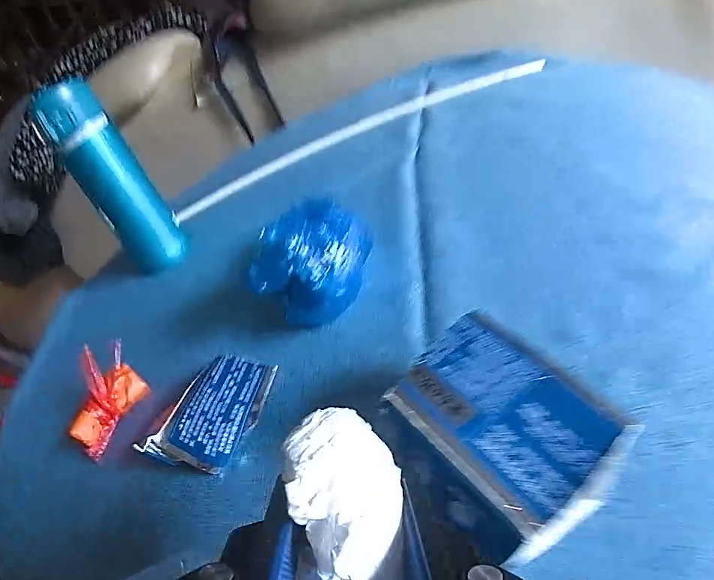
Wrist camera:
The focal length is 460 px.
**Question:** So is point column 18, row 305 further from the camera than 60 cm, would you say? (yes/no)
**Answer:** yes

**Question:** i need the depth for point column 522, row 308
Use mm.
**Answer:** It's roughly 241 mm from the lens.

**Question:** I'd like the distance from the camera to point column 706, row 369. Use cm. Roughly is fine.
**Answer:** 17 cm, roughly.

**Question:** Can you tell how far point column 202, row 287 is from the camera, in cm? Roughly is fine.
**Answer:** It's about 39 cm away.

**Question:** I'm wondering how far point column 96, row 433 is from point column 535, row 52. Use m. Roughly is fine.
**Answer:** I'd say 0.72 m.

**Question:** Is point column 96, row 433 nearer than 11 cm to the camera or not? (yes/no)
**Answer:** no

